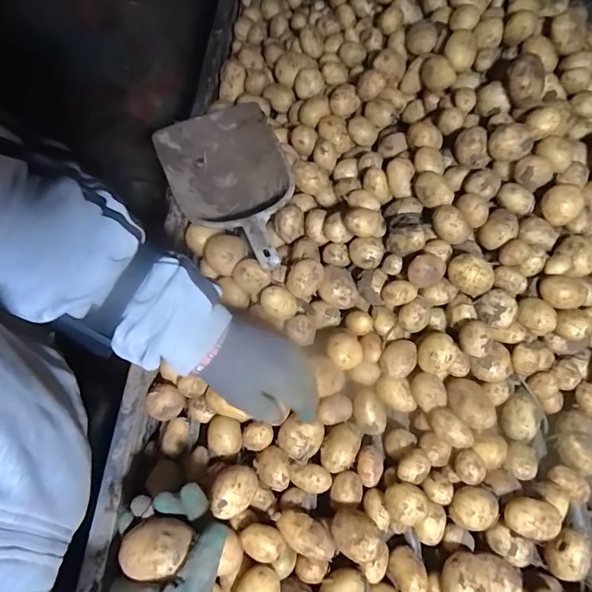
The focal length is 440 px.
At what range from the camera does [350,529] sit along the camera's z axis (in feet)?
1.51

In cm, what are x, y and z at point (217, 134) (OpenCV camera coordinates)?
(-13.2, -27.2, 73.5)

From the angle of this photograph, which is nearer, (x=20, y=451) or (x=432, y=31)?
(x=20, y=451)

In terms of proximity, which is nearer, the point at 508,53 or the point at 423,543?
the point at 423,543

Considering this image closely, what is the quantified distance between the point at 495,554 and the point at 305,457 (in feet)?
0.78

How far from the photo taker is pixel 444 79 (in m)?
0.69

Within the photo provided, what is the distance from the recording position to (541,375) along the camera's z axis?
1.890 feet

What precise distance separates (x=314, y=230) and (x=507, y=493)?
41.9 centimetres

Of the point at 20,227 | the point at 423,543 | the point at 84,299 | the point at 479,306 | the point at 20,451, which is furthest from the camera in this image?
the point at 479,306

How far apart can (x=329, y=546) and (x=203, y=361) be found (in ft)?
0.78

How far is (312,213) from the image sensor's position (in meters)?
0.65

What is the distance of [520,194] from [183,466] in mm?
573

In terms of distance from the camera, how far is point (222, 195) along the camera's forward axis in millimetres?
714

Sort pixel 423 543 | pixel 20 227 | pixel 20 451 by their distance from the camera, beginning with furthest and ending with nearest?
pixel 423 543 → pixel 20 227 → pixel 20 451

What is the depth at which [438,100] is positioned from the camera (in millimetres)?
703

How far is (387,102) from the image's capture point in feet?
2.40

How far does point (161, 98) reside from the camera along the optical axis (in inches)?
81.27

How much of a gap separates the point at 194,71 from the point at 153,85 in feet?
0.70

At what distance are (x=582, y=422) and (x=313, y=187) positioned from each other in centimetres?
49.3

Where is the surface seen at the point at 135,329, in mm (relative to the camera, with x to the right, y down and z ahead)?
(-148, 31, 401)

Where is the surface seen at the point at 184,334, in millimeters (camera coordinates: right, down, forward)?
(-107, 36, 416)

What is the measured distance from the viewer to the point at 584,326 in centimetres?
53.9

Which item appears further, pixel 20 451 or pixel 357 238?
pixel 357 238
